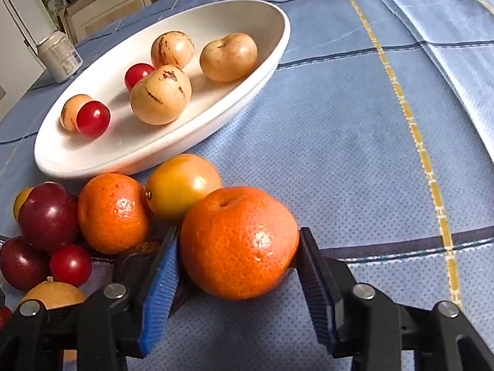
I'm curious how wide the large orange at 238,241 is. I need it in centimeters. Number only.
4.5

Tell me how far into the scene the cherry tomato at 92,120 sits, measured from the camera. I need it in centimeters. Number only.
22.8

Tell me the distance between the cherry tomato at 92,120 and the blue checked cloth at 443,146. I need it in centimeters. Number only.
25.7

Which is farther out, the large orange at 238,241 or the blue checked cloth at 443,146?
blue checked cloth

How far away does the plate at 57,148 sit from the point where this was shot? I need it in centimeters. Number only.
23.4

